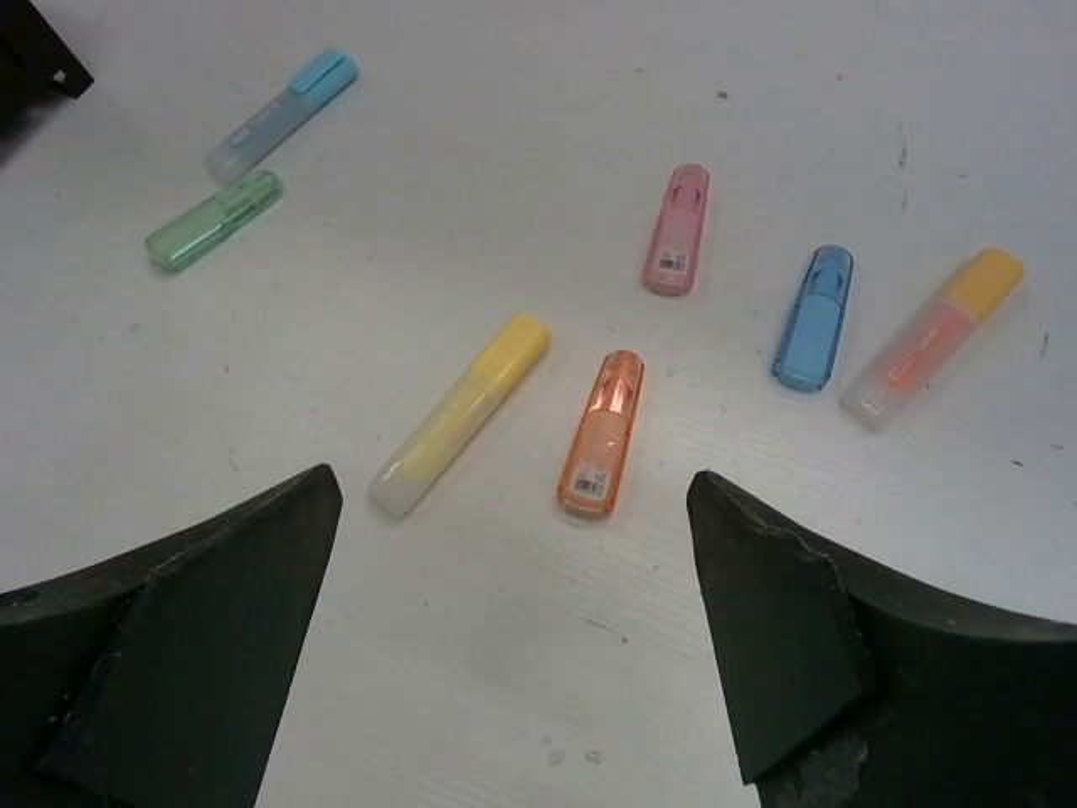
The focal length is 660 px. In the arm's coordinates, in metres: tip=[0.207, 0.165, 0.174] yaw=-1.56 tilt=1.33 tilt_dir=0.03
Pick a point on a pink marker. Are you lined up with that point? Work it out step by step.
Pink marker: at (679, 231)
Going straight down, the gripper lands at: (555, 603)
Error right in the picture ~ 0.069 m
Error up in the picture ~ 0.191 m
Picture right, in the arm's axes = (cos(yaw), sin(yaw)) = (cos(-1.56), sin(-1.56)) = (0.011, -1.000)
Picture up, in the arm's axes = (-sin(yaw), cos(yaw)) = (1.000, 0.011)
Move = error right * picture right + error up * picture up = 0.069 * (0.011, -1.000) + 0.191 * (1.000, 0.011) = (0.192, -0.067) m
New position = tip + move = (0.207, 0.165) + (0.192, -0.067) = (0.399, 0.098) m
Length of the move = sqrt(0.192**2 + (-0.067)**2) = 0.203 m
Lined up (within 0.02 m)? 0.203 >= 0.02, so no
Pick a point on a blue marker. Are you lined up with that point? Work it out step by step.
Blue marker: at (801, 369)
Going straight down, the gripper lands at: (555, 603)
Error right in the picture ~ 0.121 m
Error up in the picture ~ 0.107 m
Picture right, in the arm's axes = (cos(yaw), sin(yaw)) = (cos(-1.56), sin(-1.56)) = (0.011, -1.000)
Picture up, in the arm's axes = (-sin(yaw), cos(yaw)) = (1.000, 0.011)
Move = error right * picture right + error up * picture up = 0.121 * (0.011, -1.000) + 0.107 * (1.000, 0.011) = (0.108, -0.120) m
New position = tip + move = (0.207, 0.165) + (0.108, -0.120) = (0.315, 0.045) m
Length of the move = sqrt(0.108**2 + (-0.120)**2) = 0.161 m
Lined up (within 0.02 m)? 0.161 >= 0.02, so no
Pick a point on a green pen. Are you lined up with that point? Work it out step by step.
Green pen: at (189, 236)
Going straight down, the gripper lands at: (555, 603)
Error right in the picture ~ -0.209 m
Error up in the picture ~ 0.204 m
Picture right, in the arm's axes = (cos(yaw), sin(yaw)) = (cos(-1.56), sin(-1.56)) = (0.011, -1.000)
Picture up, in the arm's axes = (-sin(yaw), cos(yaw)) = (1.000, 0.011)
Move = error right * picture right + error up * picture up = -0.209 * (0.011, -1.000) + 0.204 * (1.000, 0.011) = (0.202, 0.211) m
New position = tip + move = (0.207, 0.165) + (0.202, 0.211) = (0.409, 0.376) m
Length of the move = sqrt(0.202**2 + 0.211**2) = 0.292 m
Lined up (within 0.02 m)? 0.292 >= 0.02, so no
